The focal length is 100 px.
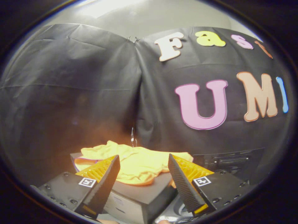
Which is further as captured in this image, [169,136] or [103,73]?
[169,136]

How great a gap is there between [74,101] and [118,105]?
0.255 meters

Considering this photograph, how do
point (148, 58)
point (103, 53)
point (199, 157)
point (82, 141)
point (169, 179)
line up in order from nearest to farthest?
point (169, 179), point (199, 157), point (82, 141), point (103, 53), point (148, 58)

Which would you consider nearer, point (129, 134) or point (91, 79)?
point (91, 79)

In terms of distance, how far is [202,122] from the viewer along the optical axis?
0.503 m

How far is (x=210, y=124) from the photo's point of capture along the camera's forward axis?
473 millimetres

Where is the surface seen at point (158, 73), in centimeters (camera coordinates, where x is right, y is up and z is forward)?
(6.8, 30.4, 64.9)

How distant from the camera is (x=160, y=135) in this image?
66.0cm

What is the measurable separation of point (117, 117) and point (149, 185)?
462 millimetres

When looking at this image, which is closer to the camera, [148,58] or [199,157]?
[199,157]

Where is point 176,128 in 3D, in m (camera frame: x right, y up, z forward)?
(0.170, -0.116, 0.603)

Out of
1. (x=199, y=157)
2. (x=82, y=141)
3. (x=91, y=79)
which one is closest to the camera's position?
(x=199, y=157)

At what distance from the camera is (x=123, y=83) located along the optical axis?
58.9cm

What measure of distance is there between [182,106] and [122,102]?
1.151 feet

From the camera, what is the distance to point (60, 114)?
0.328 metres

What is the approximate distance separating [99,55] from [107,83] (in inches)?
8.90

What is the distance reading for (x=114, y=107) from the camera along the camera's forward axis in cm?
54.8

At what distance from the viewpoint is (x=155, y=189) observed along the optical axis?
0.149 metres

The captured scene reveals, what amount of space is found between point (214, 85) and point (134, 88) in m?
0.473

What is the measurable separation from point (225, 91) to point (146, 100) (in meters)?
0.483

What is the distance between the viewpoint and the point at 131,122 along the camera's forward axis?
0.650m

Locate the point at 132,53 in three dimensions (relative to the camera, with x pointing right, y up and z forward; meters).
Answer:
(-0.129, 0.537, 0.682)

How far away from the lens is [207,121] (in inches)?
19.00
